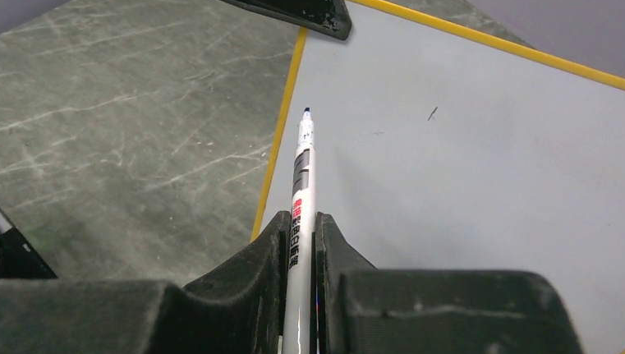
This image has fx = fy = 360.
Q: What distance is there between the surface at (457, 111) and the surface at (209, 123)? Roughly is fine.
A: 315 millimeters
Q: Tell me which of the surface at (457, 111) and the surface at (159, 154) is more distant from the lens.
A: the surface at (159, 154)
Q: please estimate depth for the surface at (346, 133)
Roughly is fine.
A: 263 millimeters
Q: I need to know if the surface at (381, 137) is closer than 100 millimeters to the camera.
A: no
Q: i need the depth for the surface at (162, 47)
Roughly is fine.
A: 496 millimeters
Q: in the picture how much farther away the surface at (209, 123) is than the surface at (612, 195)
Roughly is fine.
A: 214 millimeters
